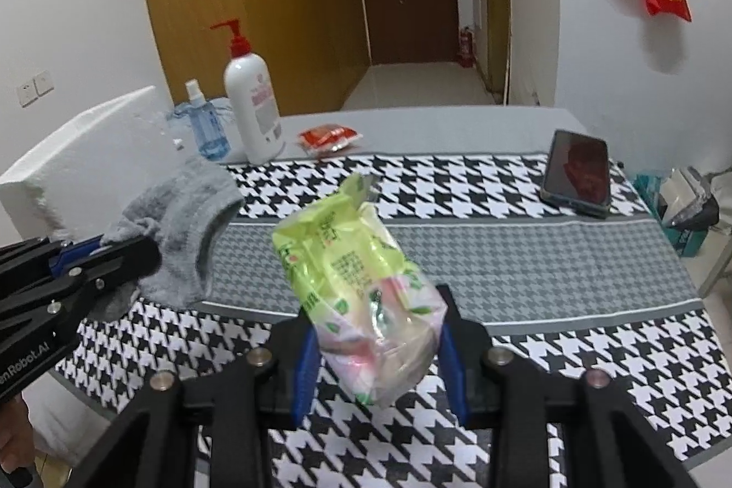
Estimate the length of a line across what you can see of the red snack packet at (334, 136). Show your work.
Real size ≈ 7.8 cm
Endpoints: (301, 145), (356, 131)
Size in the image = √((356 − 301)² + (145 − 131)²) = 57 px
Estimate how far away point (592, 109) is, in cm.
113.9
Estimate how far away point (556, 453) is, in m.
0.13
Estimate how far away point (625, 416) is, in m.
0.05
